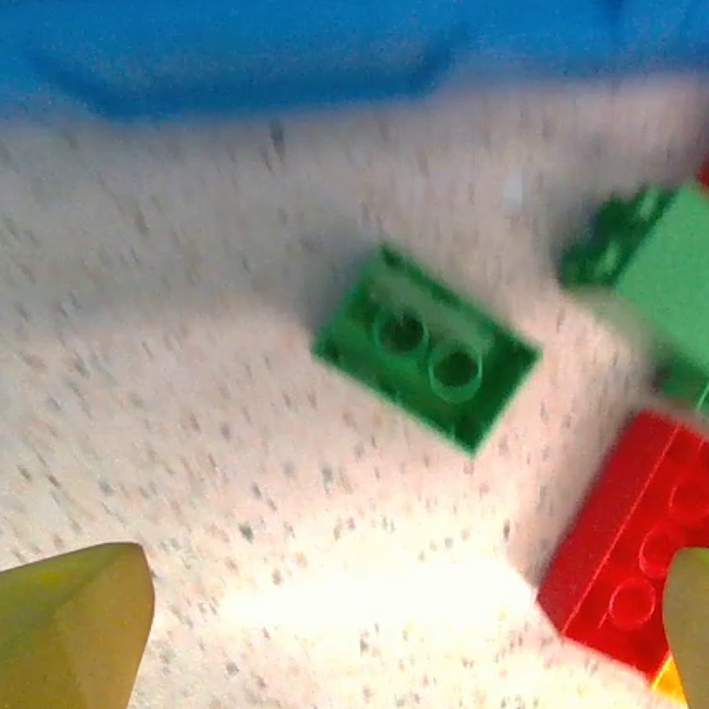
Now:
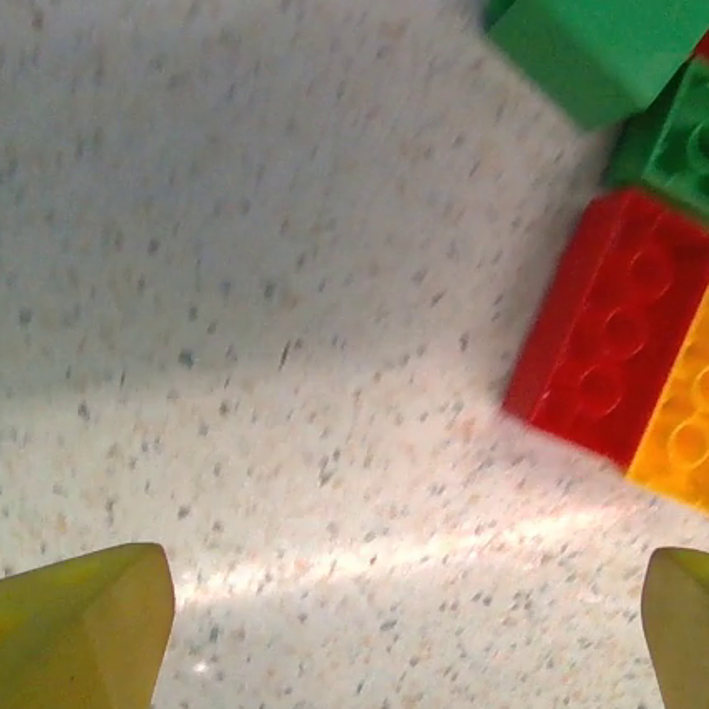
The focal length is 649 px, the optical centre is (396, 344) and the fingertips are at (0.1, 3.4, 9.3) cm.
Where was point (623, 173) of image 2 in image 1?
[676, 393]
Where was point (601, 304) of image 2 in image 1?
[645, 517]
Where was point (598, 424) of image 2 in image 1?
[629, 635]
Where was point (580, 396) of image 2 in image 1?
[613, 608]
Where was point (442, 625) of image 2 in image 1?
out of view
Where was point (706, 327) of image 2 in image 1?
out of view
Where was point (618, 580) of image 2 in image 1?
out of view
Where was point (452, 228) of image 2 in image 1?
[505, 426]
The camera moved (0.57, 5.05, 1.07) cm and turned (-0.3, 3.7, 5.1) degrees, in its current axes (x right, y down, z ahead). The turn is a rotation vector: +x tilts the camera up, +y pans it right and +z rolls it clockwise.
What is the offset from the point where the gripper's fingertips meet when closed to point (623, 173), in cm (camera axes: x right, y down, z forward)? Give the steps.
Same point in image 1: (676, 393)
Lens distortion: small
With the camera's turn undone = (676, 393) rotated by (0.3, -3.7, -5.1) degrees = (631, 366)
Disparity in y = 366 - 173 = 193 px
Pixels from centre = 366 - 344 = 22 px
Depth = (focal length * move down - pixels from centre * move ahead) / disparity = (649 * 5.05 - 22 * 1.07) / 193 = (3277.45 - 23.54) / 193 = 3253.91 / 193 = 16.9 cm
Right of the camera = (x - centre x) * depth / focal length = (623 - 396) * 16.9 / 649 = 5.9 cm
Down from the camera = (y - centre y) * depth / focal length = (173 - 344) * 16.9 / 649 = -4.5 cm
Offset = (right, down, depth) - fingertips = (5.9, -4.5, 16.9) - (0.1, 3.4, 9.3) = (5.8, -7.9, 7.6) cm
Between the fingers? no
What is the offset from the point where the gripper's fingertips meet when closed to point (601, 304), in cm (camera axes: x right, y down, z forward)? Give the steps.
Same point in image 1: (645, 517)
Lens distortion: small
With the camera's turn undone = (645, 517) rotated by (0.3, -3.7, -5.1) degrees = (612, 489)
Disparity in y = 489 - 304 = 185 px
Pixels from centre = 489 - 344 = 145 px
Depth = (focal length * move down - pixels from centre * move ahead) / disparity = (649 * 5.05 - 145 * 1.07) / 185 = (3277.45 - 155.15) / 185 = 3122.3 / 185 = 16.9 cm
Right of the camera = (x - centre x) * depth / focal length = (601 - 396) * 16.9 / 649 = 5.3 cm
Down from the camera = (y - centre y) * depth / focal length = (304 - 344) * 16.9 / 649 = -1.0 cm
Offset = (right, down, depth) - fingertips = (5.3, -1.0, 16.9) - (0.1, 3.4, 9.3) = (5.2, -4.4, 7.6) cm
Between the fingers? no
